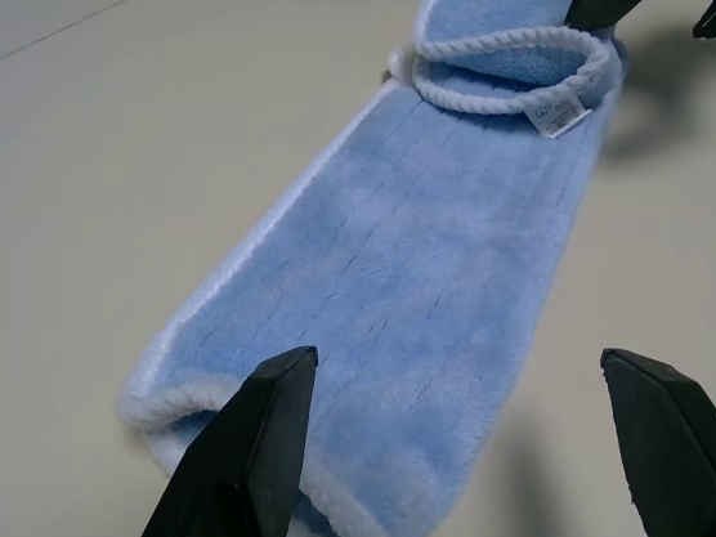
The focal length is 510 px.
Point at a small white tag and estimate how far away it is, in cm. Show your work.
Pixel: (554, 119)
Endpoints: (536, 128), (576, 98)
Size in pixels = √((576 - 536)² + (128 - 98)²) = 50 px
Real size ≈ 2.1 cm
Depth = focal length × real size / size in pixels = 510 × 2.1 / 50 = 21.4 cm
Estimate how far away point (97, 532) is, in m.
0.150
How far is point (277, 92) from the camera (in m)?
0.300
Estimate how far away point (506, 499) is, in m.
0.162
